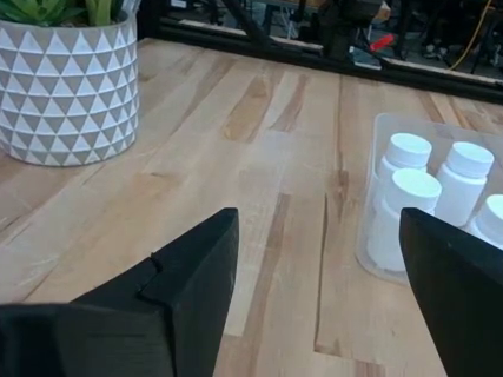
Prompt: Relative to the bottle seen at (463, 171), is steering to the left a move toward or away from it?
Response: Away from.

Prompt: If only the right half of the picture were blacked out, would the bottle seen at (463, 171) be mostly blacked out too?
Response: Yes.

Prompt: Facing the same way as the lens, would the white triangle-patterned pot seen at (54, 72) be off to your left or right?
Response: Left.

